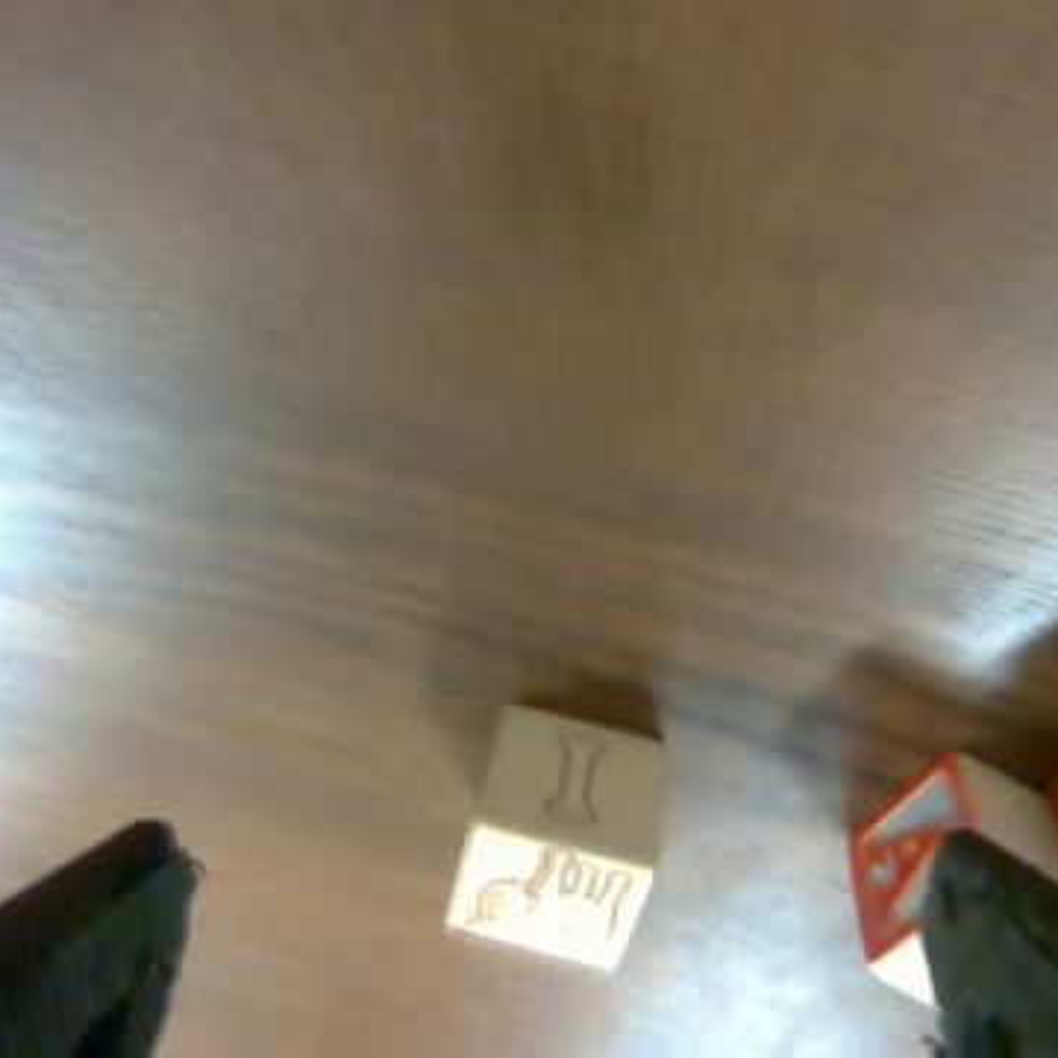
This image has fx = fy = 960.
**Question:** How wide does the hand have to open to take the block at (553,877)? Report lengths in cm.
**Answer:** Probably around 2.9 centimeters.

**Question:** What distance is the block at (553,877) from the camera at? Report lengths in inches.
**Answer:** Close to 6.0 inches.

